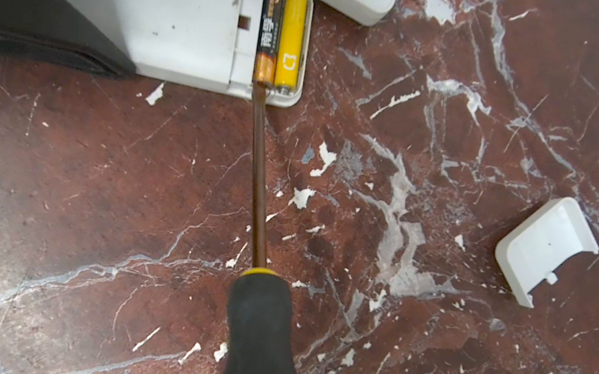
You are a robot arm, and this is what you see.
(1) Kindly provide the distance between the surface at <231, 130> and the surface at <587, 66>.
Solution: 22.1 cm
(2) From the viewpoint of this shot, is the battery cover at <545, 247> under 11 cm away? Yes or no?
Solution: no
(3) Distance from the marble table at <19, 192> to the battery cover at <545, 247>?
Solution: 27.1 cm
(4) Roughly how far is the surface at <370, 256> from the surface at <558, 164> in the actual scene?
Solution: 13.1 cm
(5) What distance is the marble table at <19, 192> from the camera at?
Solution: 15.6 cm
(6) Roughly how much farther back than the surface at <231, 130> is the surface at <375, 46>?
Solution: 3.0 cm
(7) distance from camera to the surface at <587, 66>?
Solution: 26.3 cm
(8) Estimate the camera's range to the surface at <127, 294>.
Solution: 16.5 cm
